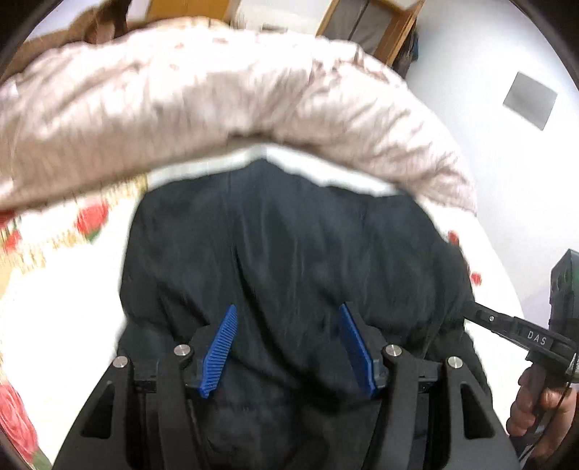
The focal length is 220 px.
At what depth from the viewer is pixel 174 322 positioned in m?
0.149

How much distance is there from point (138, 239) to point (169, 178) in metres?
0.180

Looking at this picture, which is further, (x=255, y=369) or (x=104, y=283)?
(x=104, y=283)

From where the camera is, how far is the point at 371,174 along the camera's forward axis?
1.709 feet

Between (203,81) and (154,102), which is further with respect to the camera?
(203,81)

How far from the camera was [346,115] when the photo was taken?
40.8 cm

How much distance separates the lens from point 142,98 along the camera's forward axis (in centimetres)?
20.8

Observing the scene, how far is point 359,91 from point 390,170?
21.7 cm

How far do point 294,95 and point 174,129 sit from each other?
0.859ft

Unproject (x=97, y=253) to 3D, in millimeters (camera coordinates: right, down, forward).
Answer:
(-225, 7, 194)

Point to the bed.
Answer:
(54, 289)

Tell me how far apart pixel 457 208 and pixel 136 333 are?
2.688ft

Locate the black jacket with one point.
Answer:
(297, 253)

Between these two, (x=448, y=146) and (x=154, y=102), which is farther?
(x=448, y=146)

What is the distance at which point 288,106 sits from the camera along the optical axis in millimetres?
405

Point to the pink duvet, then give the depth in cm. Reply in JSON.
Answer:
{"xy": [217, 109], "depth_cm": 30.0}

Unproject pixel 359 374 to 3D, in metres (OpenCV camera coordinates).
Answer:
(0.029, 0.050, 0.073)

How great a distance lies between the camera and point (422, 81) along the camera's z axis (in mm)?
1381

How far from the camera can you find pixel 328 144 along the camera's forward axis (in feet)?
1.564

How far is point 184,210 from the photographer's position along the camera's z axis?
0.193 m
